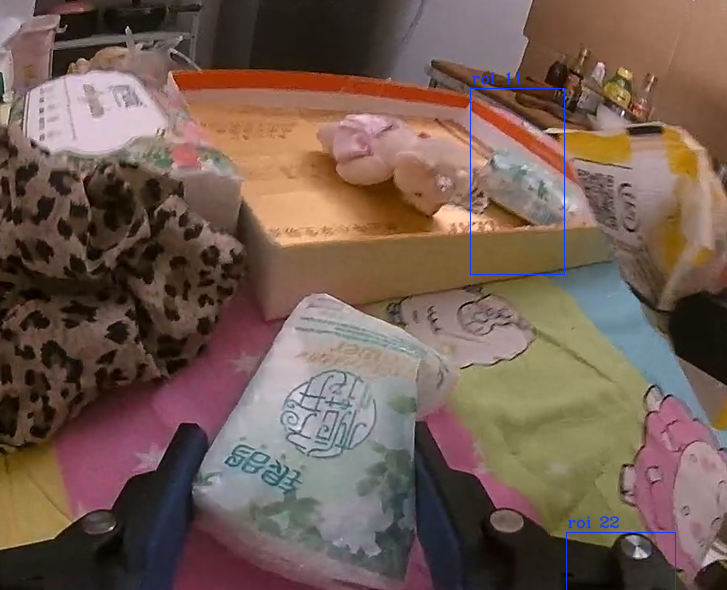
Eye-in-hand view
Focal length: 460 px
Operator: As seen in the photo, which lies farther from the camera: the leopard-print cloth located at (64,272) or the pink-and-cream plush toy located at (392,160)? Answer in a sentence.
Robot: Of the pair the leopard-print cloth located at (64,272) and the pink-and-cream plush toy located at (392,160), the one farther out is the pink-and-cream plush toy.
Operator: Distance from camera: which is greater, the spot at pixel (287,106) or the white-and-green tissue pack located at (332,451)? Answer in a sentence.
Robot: Looking at the spot at pixel (287,106) and the white-and-green tissue pack located at (332,451), the one further back is the spot at pixel (287,106).
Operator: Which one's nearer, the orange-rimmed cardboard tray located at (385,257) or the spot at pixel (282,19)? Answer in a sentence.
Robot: In this photo, of the orange-rimmed cardboard tray located at (385,257) and the spot at pixel (282,19), the one closer to the camera is the orange-rimmed cardboard tray located at (385,257).
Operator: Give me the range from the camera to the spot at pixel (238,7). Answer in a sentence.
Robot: In this image, the depth of the spot at pixel (238,7) is roughly 164.4 cm.
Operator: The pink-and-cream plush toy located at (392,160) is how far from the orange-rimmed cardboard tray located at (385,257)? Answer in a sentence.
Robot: Going straight from the orange-rimmed cardboard tray located at (385,257) to the pink-and-cream plush toy located at (392,160) covers 8.9 cm.
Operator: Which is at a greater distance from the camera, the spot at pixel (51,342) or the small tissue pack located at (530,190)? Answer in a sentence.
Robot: When the spot at pixel (51,342) and the small tissue pack located at (530,190) are compared by camera distance, the farther is the small tissue pack located at (530,190).
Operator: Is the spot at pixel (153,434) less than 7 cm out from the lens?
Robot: no
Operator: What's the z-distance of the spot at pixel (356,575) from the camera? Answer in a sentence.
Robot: Looking through the camera, the spot at pixel (356,575) is about 8.8 cm away.
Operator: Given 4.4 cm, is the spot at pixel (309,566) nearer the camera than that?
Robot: no
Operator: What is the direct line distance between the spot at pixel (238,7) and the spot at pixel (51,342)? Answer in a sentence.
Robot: The distance separating the spot at pixel (238,7) and the spot at pixel (51,342) is roughly 204.4 cm.
